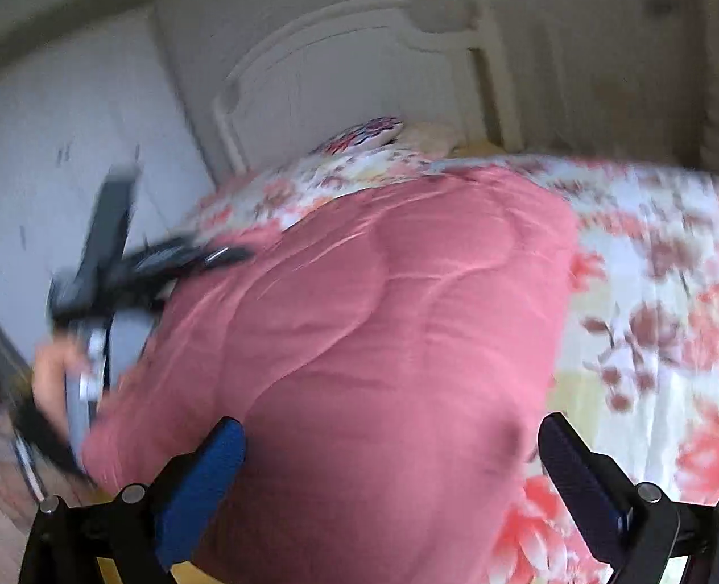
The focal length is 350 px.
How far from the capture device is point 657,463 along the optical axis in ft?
0.39

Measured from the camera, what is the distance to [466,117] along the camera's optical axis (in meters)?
1.09

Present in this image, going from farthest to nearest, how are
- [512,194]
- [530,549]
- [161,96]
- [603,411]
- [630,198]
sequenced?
[161,96], [630,198], [512,194], [603,411], [530,549]

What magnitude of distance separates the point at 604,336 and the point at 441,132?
3.765 feet

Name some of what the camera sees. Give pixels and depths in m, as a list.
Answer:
- white headboard (345, 77): 1.239 m

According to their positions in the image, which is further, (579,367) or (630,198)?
(630,198)

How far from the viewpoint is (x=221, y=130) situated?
1.77 m

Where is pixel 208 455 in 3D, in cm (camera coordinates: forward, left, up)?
(8.5, 4.4, -4.5)

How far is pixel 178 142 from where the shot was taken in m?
1.78

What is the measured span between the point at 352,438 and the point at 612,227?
352mm

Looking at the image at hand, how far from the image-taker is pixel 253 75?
1465 millimetres

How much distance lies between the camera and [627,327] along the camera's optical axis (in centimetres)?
19.8

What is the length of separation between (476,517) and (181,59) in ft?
8.00

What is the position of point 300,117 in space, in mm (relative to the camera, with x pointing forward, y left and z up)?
(1483, 286, 815)

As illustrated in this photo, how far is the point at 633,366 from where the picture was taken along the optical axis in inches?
6.76

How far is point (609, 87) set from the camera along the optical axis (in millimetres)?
734

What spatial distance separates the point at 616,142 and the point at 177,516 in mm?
1260

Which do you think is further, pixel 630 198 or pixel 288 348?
pixel 630 198
